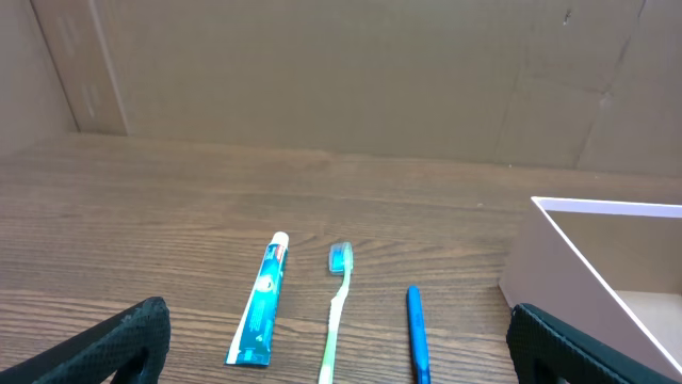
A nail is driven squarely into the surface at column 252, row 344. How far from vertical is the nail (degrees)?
14

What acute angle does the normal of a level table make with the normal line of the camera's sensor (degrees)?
60

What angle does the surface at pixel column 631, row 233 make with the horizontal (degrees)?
89

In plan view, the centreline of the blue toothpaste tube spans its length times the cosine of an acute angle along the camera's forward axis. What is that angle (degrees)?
5

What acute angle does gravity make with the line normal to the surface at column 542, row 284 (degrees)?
89

